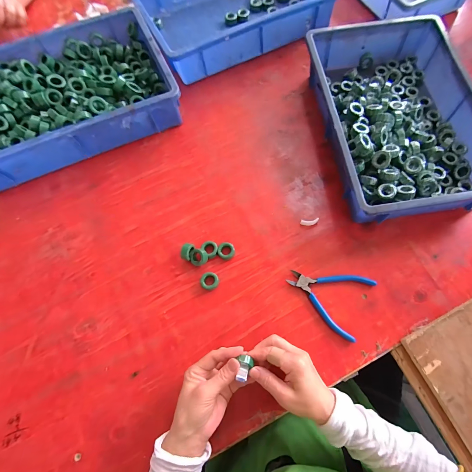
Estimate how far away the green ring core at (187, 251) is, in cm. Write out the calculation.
Edges: (191, 243), (185, 260)
True size across the line of sight: about 3.2 cm
Size in pixels = sqrt((191 - 185)^2 + (260 - 243)^2) = 18 px
Focal length: about 250 px
Depth = focal length * true size / size in pixels = 250 * 3.2 / 18 = 44.4 cm
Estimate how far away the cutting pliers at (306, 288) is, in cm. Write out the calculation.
Edges: (291, 271), (353, 343)
True size across the line of sight: about 16.7 cm
Size in pixels = sqrt((353 - 291)^2 + (343 - 271)^2) = 95 px
Depth = focal length * true size / size in pixels = 250 * 16.7 / 95 = 43.9 cm
